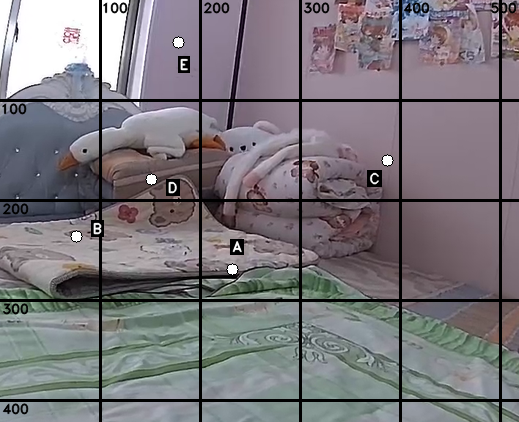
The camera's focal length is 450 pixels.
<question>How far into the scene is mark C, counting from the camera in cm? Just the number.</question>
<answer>209</answer>
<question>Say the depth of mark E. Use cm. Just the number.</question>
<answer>260</answer>
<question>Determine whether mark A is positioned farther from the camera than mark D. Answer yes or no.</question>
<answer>no</answer>
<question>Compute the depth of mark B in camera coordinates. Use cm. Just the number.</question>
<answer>145</answer>
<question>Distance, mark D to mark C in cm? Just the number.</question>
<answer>108</answer>
